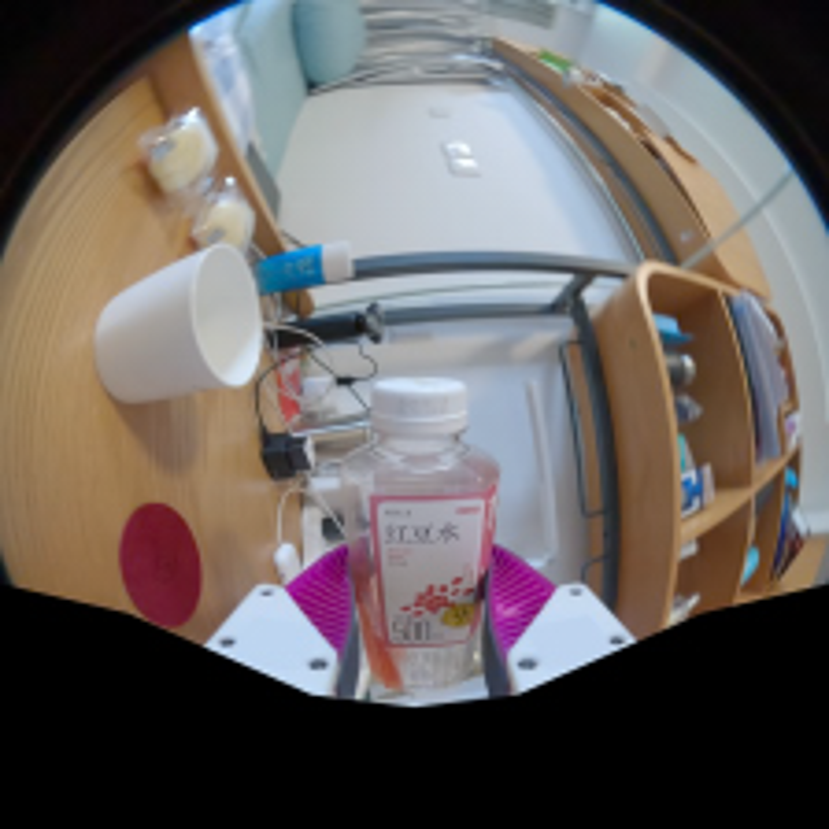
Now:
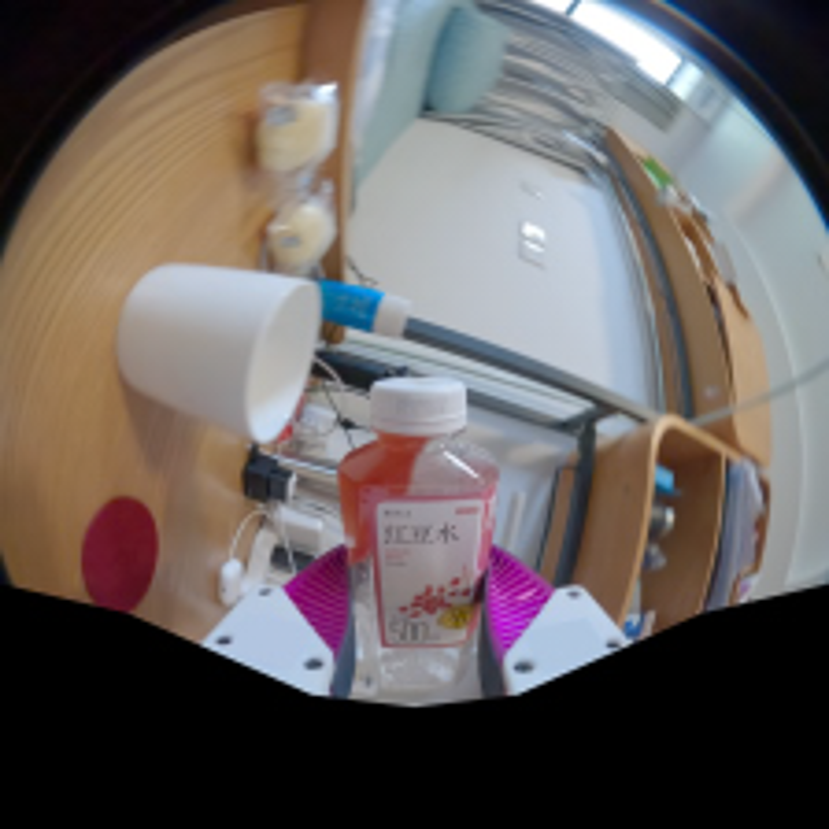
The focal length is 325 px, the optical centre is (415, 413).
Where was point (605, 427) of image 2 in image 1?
[591, 294]
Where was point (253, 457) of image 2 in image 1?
[266, 438]
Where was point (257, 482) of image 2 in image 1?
[278, 461]
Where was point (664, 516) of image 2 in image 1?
[682, 363]
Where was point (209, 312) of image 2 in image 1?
[154, 300]
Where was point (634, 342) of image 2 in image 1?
[595, 213]
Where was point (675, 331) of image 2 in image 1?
[629, 191]
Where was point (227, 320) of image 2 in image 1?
[168, 296]
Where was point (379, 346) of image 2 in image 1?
[347, 300]
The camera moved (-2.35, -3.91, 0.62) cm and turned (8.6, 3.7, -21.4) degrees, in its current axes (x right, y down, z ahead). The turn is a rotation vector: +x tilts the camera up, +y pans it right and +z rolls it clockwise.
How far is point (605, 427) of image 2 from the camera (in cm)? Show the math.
Match in image 1: (591, 294)
Lens distortion: too large to triangulate
Depth ≈ 65.5 cm
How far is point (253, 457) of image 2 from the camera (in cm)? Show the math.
Match in image 1: (266, 438)
Lens distortion: too large to triangulate
Depth ≈ 32.7 cm
